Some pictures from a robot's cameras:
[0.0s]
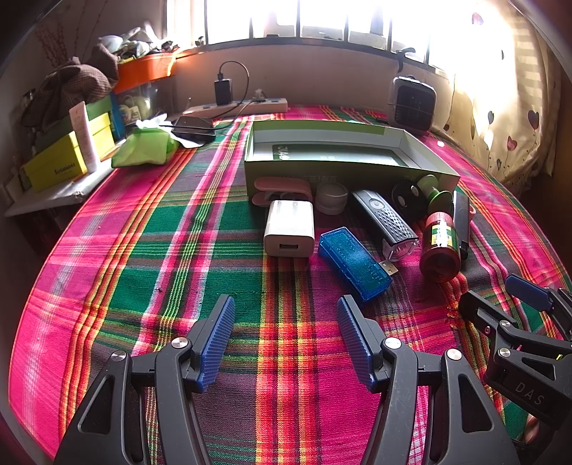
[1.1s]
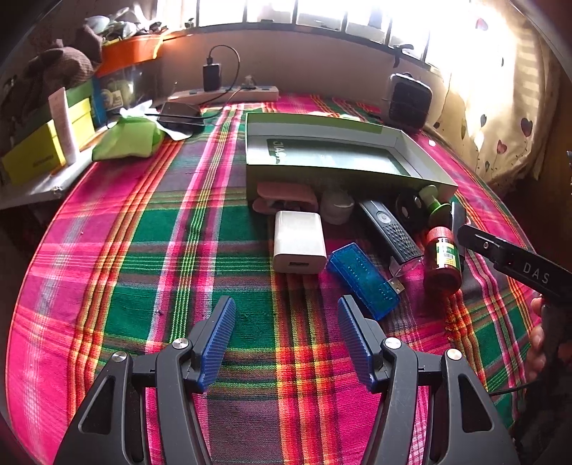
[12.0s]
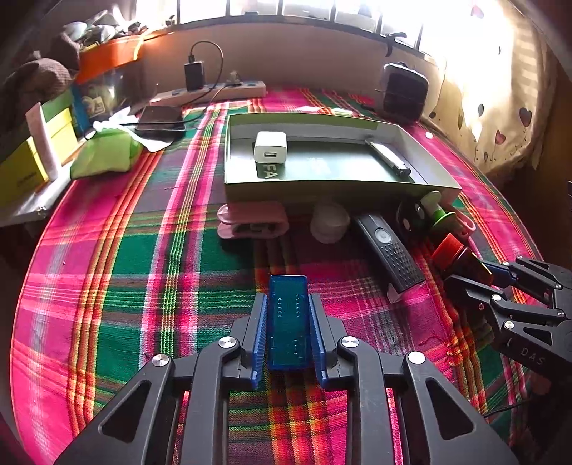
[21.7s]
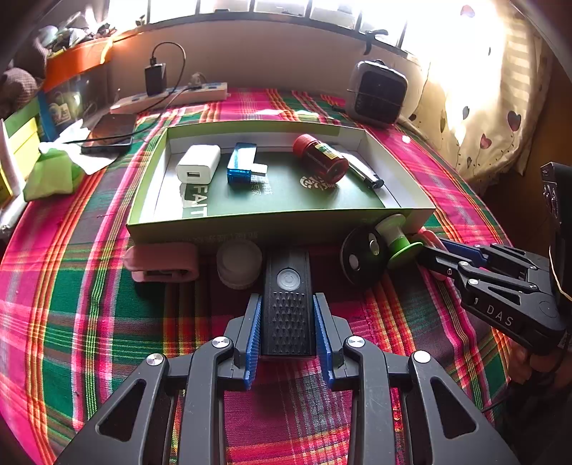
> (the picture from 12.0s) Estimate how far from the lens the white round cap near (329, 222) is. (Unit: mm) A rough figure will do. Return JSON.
{"estimate_mm": 152}
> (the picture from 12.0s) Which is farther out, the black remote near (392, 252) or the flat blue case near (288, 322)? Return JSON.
{"estimate": "black remote"}
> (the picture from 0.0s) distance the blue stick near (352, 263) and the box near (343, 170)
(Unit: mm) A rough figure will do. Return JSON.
{"estimate_mm": 92}
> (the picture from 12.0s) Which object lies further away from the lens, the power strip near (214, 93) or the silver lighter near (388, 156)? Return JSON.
{"estimate": "power strip"}
